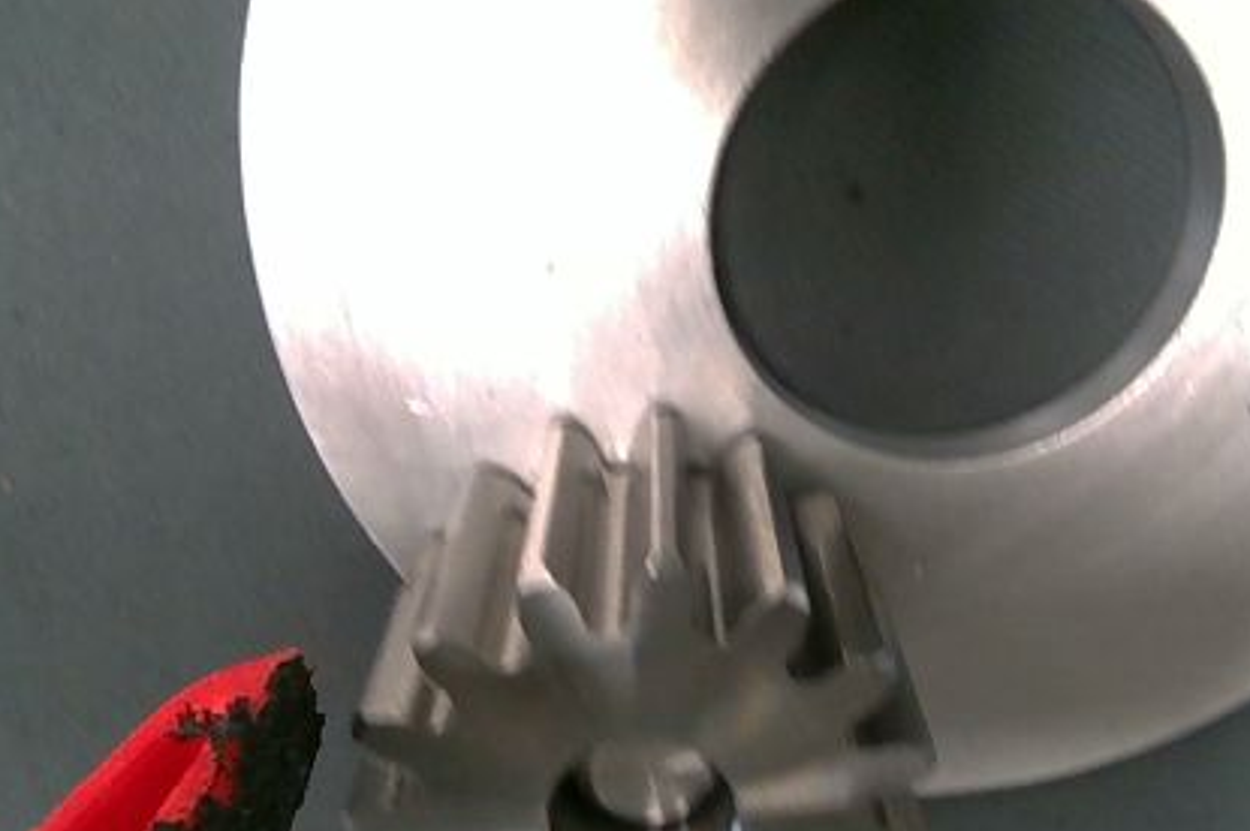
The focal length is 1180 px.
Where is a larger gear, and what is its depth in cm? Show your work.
Position in the image: (640, 724)
Edges: (357, 827), (881, 628)
Span in pixels = √((881 - 357)² + (827 - 628)²) = 561 px
Physical span ≈ 4.7 cm
Depth = focal length · physical span / span in pixels = 1180 · 4.7 / 561 = 9.9 cm
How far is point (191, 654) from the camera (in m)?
0.135
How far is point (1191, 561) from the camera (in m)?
0.133
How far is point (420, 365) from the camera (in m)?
0.117
